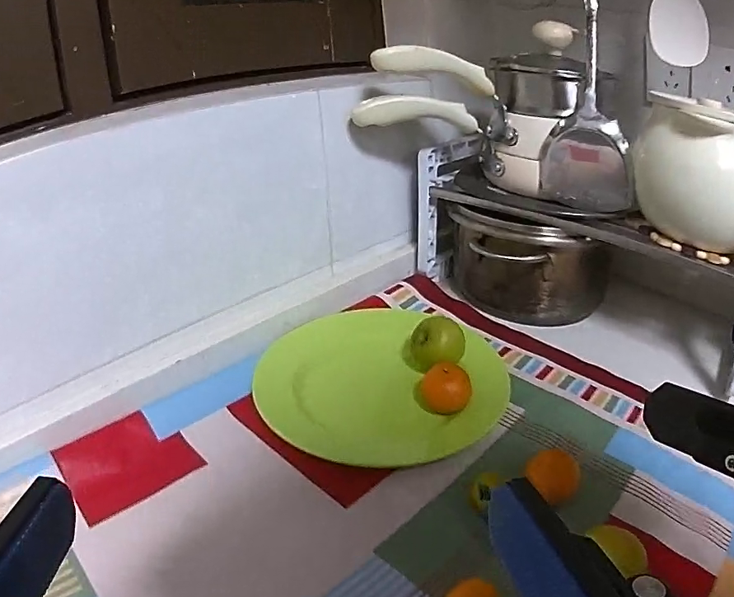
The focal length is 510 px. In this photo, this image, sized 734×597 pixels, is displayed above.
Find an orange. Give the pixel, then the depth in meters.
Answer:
[446,387], 0.396 meters

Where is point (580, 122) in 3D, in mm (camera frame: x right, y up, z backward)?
(210, 169, -438)

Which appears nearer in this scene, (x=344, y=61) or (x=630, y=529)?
(x=630, y=529)

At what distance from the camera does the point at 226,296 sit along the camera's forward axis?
0.46 metres

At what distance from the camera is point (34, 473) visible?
1.026 feet

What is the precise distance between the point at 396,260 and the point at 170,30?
0.36 metres

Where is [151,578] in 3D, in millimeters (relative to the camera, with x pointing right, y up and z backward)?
(-133, -179, -266)

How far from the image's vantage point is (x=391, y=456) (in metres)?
0.35

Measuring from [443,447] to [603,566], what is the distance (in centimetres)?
29.1

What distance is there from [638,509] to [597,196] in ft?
0.94

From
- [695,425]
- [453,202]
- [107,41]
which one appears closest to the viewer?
[695,425]

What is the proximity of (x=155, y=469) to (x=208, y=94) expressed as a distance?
33.2cm

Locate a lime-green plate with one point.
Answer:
[336,403]

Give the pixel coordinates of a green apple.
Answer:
[437, 342]

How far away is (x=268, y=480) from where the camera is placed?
35.0 cm

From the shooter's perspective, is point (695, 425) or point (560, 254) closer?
point (695, 425)

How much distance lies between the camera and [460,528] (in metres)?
0.31

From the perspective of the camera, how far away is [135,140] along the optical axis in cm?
34.4

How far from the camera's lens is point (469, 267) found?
56.4cm

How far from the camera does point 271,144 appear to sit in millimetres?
441
